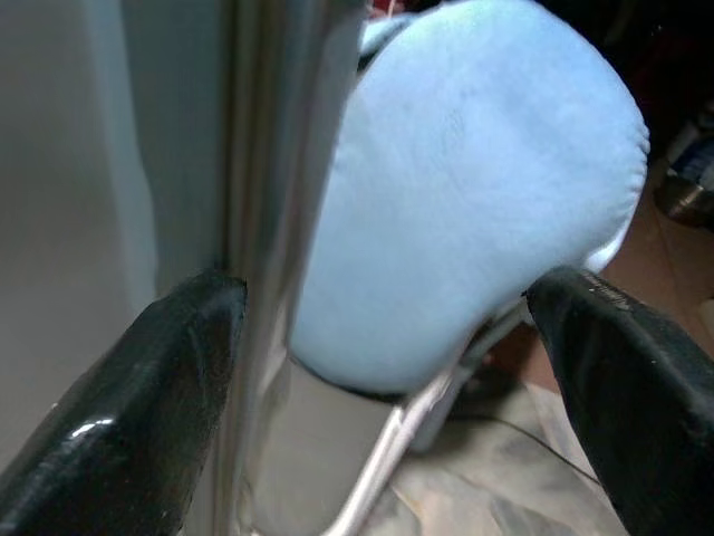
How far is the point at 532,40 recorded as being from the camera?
46.3 centimetres

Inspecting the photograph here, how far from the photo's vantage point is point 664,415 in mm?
63

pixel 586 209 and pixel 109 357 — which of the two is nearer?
pixel 109 357

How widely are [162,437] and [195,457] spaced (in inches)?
0.59

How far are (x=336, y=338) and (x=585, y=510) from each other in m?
0.819

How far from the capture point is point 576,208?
1.477 feet

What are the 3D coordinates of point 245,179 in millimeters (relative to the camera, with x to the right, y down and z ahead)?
(-20, -15, 82)

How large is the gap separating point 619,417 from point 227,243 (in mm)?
78

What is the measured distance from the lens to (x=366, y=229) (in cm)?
51.3

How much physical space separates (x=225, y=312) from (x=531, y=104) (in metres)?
0.454

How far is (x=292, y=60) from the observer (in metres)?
0.072

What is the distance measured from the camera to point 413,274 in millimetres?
497

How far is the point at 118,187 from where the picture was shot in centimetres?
9.2

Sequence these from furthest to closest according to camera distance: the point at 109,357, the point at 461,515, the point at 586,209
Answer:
1. the point at 461,515
2. the point at 586,209
3. the point at 109,357

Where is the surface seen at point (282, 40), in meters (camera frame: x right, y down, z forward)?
(-0.012, -0.034, 0.070)

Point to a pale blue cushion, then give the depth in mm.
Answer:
(469,190), 473 mm

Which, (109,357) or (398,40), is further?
(398,40)

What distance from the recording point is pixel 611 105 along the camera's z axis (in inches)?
17.55
